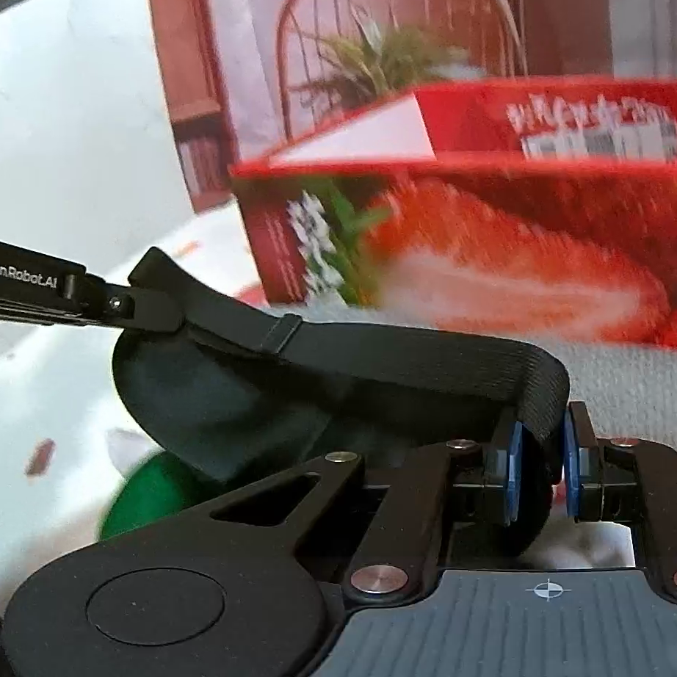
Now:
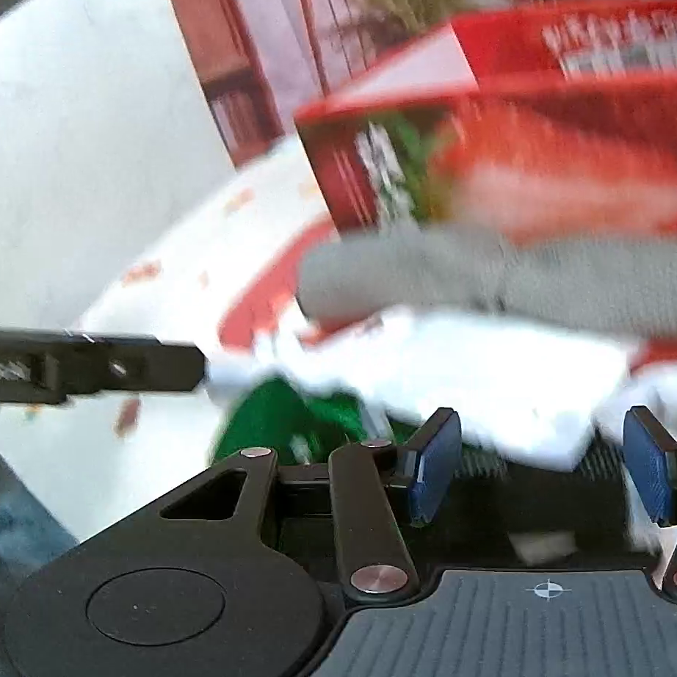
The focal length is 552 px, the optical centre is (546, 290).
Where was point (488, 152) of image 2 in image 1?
[423, 233]
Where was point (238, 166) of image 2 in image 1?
[197, 213]
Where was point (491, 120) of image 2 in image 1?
[428, 199]
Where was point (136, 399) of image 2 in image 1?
[50, 443]
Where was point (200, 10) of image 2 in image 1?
[179, 46]
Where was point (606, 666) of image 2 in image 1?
on the gripper
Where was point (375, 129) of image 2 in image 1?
[309, 197]
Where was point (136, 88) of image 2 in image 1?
[110, 116]
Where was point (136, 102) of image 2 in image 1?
[108, 130]
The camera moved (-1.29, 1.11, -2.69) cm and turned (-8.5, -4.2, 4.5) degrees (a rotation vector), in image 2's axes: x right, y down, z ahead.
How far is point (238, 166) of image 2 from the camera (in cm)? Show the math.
Same point in image 1: (197, 213)
Lens distortion: too large to triangulate
Depth by eye ≈ 101.6 cm
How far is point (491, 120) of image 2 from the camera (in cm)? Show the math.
Same point in image 1: (428, 199)
Lens distortion: small
Without the rotation = (428, 199) rotated by (8.5, 4.2, -4.5) degrees = (456, 122)
Parallax in x = 456 - 491 = -35 px
Pixels from centre = 456 - 546 = -90 px
Depth = (focal length * move right - pixels from centre * move ahead) / parallax = (552 * (-1.29) - (-90) * (-2.69)) / (-35) = (-712.08 - 242.1) / (-35) = -954.18 / (-35) = 27.3 cm
